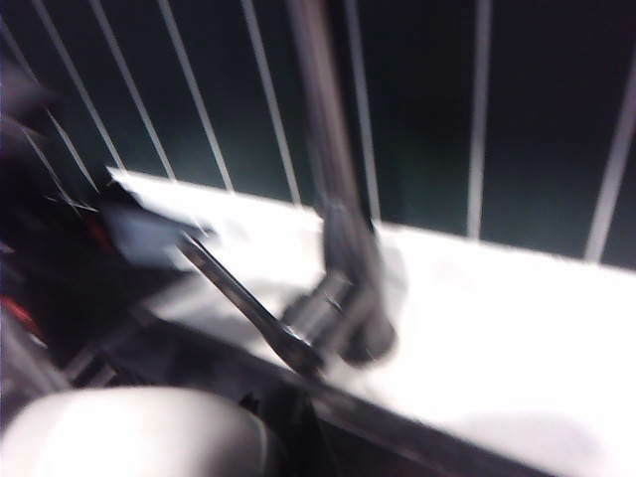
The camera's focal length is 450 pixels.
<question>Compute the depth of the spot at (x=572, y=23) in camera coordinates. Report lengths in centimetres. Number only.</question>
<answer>22.8</answer>
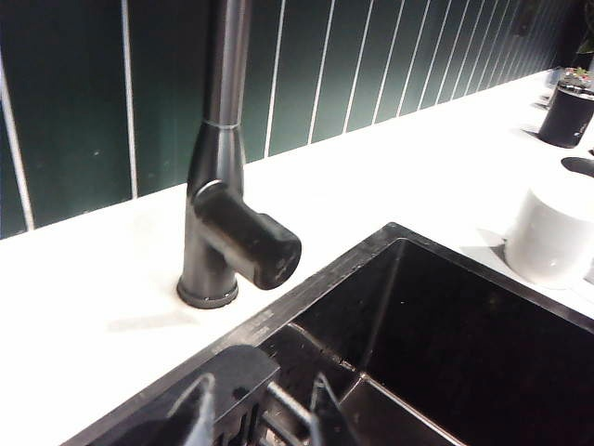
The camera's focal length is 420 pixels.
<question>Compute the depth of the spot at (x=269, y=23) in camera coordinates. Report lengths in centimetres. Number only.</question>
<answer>38.1</answer>
